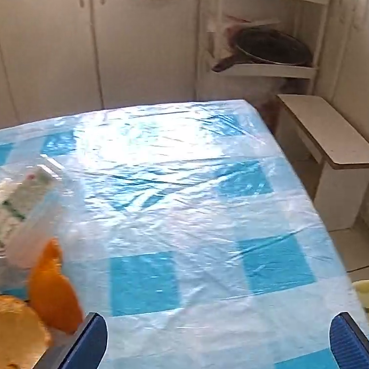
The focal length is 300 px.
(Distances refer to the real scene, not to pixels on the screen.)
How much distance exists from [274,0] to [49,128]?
940mm

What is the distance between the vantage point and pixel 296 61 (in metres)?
0.914

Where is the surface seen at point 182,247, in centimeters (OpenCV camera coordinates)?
(-0.2, 5.4, 25.7)

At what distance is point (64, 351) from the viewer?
8.1 cm

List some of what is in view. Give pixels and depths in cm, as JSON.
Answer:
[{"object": "checked table", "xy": [199, 229], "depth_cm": 27.2}, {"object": "peels", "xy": [23, 313], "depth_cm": 18.6}]

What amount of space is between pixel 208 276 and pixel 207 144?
0.617 feet

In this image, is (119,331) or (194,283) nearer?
(119,331)

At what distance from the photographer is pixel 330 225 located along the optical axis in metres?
0.790

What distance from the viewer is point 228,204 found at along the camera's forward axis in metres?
0.296

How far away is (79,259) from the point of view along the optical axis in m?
0.249

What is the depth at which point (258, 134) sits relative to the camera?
39.1 centimetres

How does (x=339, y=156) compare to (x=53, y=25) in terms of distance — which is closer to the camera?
(x=339, y=156)

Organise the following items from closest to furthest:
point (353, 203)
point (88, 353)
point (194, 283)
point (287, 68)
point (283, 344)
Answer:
1. point (88, 353)
2. point (283, 344)
3. point (194, 283)
4. point (353, 203)
5. point (287, 68)

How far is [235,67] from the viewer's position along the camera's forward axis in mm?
865

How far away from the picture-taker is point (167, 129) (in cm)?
40.2

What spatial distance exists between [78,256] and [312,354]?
0.681ft

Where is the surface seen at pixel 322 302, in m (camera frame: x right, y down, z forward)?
(0.107, 0.090, 0.204)

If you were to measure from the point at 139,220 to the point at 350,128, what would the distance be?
72.7 centimetres
